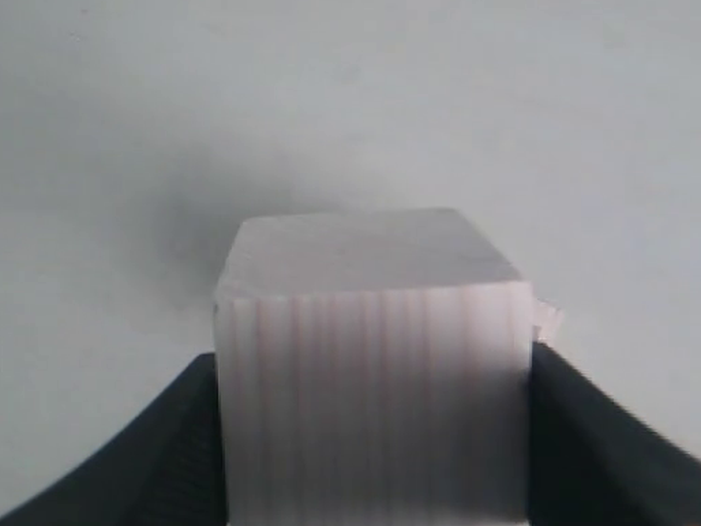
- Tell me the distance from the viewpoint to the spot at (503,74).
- 0.362 metres
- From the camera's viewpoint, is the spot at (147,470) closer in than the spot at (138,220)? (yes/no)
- yes
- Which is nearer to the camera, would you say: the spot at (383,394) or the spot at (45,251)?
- the spot at (383,394)
